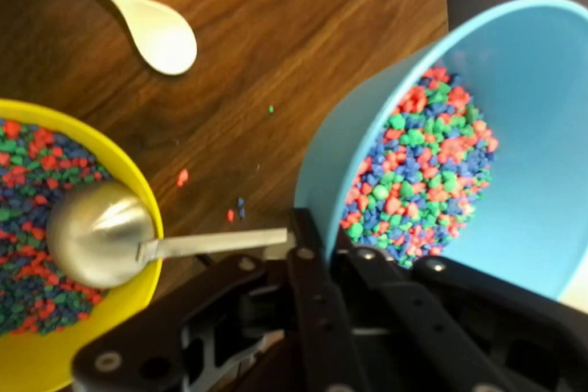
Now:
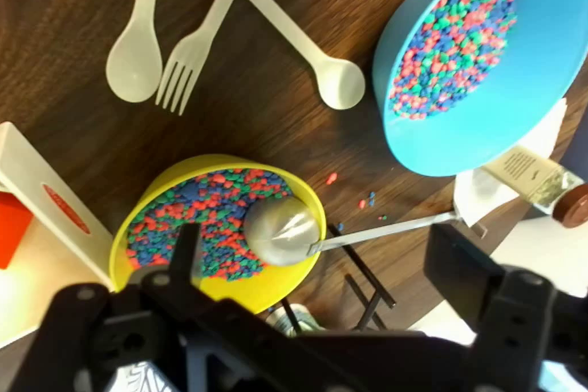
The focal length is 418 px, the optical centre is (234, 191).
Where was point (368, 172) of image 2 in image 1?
[230, 171]
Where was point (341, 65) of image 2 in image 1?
[161, 14]
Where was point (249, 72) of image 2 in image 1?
[30, 12]
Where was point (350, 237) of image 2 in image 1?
[206, 239]
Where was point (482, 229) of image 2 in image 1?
hidden
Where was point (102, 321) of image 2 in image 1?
on the gripper
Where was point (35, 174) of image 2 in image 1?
out of view
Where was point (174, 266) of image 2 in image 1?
on the gripper
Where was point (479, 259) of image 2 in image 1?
on the gripper
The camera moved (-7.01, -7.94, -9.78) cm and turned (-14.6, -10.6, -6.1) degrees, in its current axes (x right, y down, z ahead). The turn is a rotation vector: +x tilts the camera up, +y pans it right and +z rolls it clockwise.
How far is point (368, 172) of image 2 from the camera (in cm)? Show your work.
Match in image 1: (230, 171)
Lens distortion: small
Corrected for the turn = (230, 171) rotated by (14.6, 10.6, 6.1) degrees = (318, 63)
Disparity in y = 63 - 172 = -109 px
Pixels from centre = 63 - 191 = -128 px
Depth = (focal length × move down - pixels from centre × move ahead) / disparity = (418 × (-7.94) - (-128) × (-9.78)) / (-109) = (-3318.92 - 1251.84) / (-109) = -4570.76 / (-109) = 41.9 cm
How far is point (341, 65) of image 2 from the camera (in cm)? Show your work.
Match in image 1: (161, 14)
Lens distortion: small
Corrected for the turn = (161, 14) rotated by (14.6, 10.6, 6.1) degrees = (262, -131)
Disparity in y = -131 - 65 = -196 px
Pixels from centre = -131 - 191 = -322 px
Depth = (focal length × move down - pixels from centre × move ahead) / disparity = (418 × (-7.94) - (-322) × (-9.78)) / (-196) = (-3318.92 - 3149.16) / (-196) = -6468.08 / (-196) = 33.0 cm
